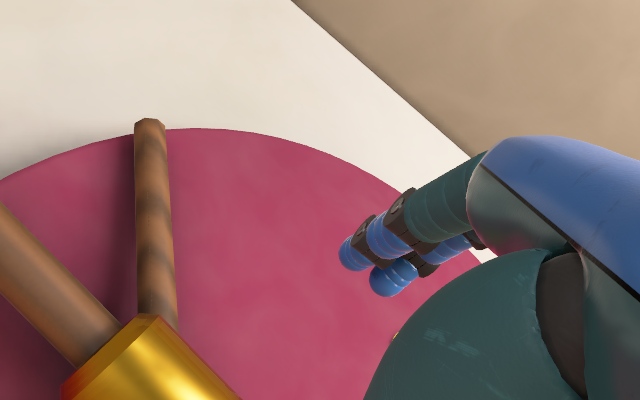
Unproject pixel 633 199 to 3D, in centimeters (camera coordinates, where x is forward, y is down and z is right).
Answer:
(7.9, 0.0, 4.5)

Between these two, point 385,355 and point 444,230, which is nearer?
point 385,355

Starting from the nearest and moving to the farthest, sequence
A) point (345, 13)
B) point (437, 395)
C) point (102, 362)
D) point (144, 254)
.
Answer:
1. point (437, 395)
2. point (102, 362)
3. point (144, 254)
4. point (345, 13)

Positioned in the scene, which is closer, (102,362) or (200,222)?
(102,362)

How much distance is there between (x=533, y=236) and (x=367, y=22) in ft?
6.797

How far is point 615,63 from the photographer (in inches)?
75.34

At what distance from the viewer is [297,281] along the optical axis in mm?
380

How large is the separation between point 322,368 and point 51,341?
0.565ft

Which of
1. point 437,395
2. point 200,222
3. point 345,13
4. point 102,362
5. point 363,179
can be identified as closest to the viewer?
point 437,395

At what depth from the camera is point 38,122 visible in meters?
0.373

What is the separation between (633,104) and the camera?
1989 mm

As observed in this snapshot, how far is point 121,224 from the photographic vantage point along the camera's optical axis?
1.047 feet

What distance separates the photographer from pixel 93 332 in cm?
23.8

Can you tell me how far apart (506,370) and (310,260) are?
321mm

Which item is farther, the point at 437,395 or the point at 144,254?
the point at 144,254

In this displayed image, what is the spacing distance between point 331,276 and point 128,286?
5.96 inches

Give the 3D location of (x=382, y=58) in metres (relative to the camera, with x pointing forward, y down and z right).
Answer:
(2.130, -0.544, 0.240)

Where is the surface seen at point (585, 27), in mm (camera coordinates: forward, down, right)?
(1864, -581, 894)

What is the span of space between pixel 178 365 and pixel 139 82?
11.00 inches

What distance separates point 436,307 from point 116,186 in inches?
10.96

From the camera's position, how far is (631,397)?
0.207 ft

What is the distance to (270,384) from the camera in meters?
0.327

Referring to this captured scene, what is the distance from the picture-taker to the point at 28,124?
1.208 ft
